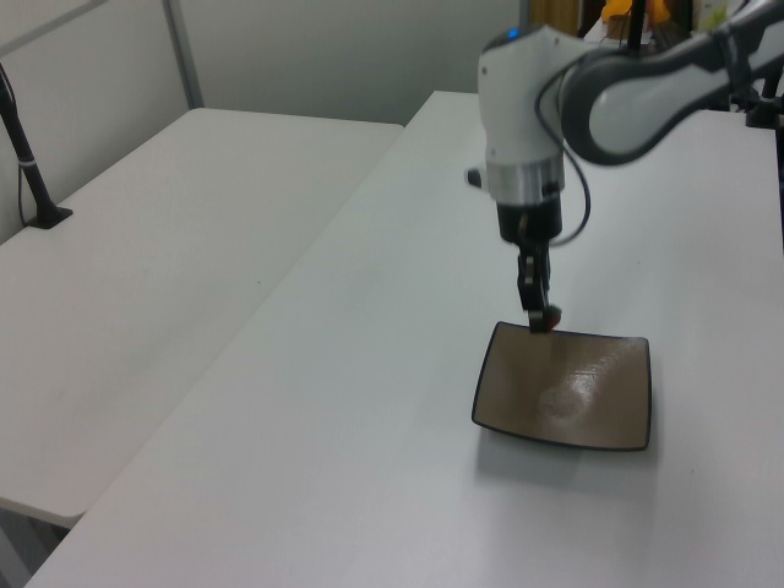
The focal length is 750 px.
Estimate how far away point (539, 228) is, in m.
0.86
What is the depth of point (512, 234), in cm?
87.6
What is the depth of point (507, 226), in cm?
87.6
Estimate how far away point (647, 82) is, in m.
0.70
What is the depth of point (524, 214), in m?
0.87
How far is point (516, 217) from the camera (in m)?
0.86
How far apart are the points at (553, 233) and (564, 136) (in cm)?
11.2
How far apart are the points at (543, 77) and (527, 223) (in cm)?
16.4
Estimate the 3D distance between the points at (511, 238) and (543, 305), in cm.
9.0
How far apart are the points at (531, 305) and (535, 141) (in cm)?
20.1
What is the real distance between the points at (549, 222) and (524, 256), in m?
0.05
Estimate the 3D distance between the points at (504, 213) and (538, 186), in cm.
5.8
